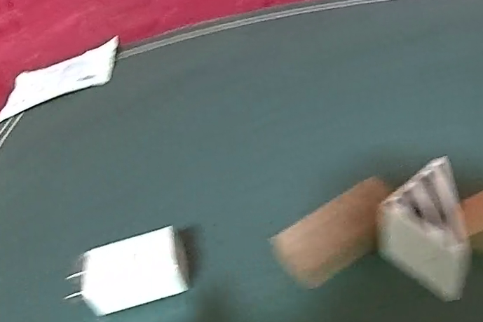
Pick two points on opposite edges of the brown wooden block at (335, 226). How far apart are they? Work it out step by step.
True size ≈ 2.9 cm
Endpoints: (322, 206), (356, 259)
Apparent size = √((356 - 322)² + (259 - 206)²) = 63 px
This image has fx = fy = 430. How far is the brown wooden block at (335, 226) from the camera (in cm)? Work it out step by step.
Depth = focal length · true size / apparent size = 430 · 2.9 / 63 = 19.8 cm
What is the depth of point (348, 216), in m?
0.190
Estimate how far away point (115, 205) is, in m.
0.260
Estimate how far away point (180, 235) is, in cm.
22.8
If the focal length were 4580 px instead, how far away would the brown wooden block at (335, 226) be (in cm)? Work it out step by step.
Depth = focal length · true size / apparent size = 4580 · 2.9 / 63 = 210.8 cm
